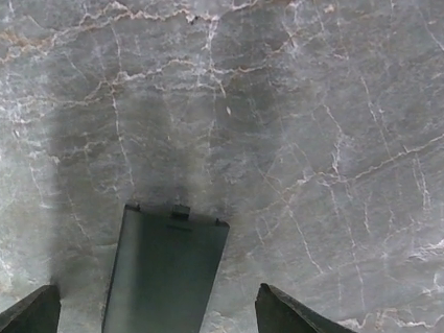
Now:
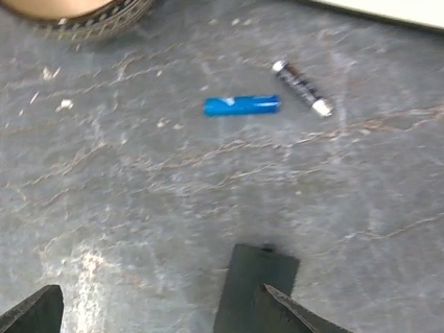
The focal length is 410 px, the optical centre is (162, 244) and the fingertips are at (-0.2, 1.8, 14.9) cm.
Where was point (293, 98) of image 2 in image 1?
out of view
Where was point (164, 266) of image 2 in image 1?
[9, 249]
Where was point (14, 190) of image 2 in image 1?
out of view
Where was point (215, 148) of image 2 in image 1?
[74, 21]
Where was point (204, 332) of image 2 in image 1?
out of view
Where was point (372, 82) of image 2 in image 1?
out of view
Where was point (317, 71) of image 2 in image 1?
out of view
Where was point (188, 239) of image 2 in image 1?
[44, 202]
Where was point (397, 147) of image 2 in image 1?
[394, 24]
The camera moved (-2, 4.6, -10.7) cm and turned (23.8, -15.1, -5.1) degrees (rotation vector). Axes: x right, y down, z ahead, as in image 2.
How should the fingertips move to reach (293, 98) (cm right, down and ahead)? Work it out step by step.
In image 1: out of view, so can't triangulate
Estimated depth ≈ 24.1 cm
Right of the camera ≈ 7.8 cm
Down from the camera ≈ -8.7 cm
Offset = (right, down, depth) - fingertips = (7.8, -8.7, 24.1) - (-0.2, 1.8, 14.9) = (8.0, -10.5, 9.2) cm
Between the fingers? no
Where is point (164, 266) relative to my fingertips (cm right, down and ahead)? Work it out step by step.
In image 1: (9, 249)
Lens distortion: small
With the camera's turn undone = (9, 249) rotated by (-23.8, 15.1, 5.1) degrees = (109, 416)
Shift in y = 416 - 266 = 150 px
Pixels from centre = 416 - 244 = 172 px
Depth = (focal length · move down - pixels from centre · move ahead) / shift = (410 · 4.6 - 172 · (-10.7)) / 150 = (1886 - (-1840.4)) / 150 = 3726.4 / 150 = 24.8 cm
Right of the camera = (x - centre x) · depth / focal length = (164 - 162) · 24.8 / 410 = 0.1 cm
Down from the camera = (y - centre y) · depth / focal length = (266 - 244) · 24.8 / 410 = 1.3 cm
Offset = (right, down, depth) - fingertips = (0.1, 1.3, 24.8) - (-0.2, 1.8, 14.9) = (0.3, -0.5, 9.9) cm
Between the fingers? no
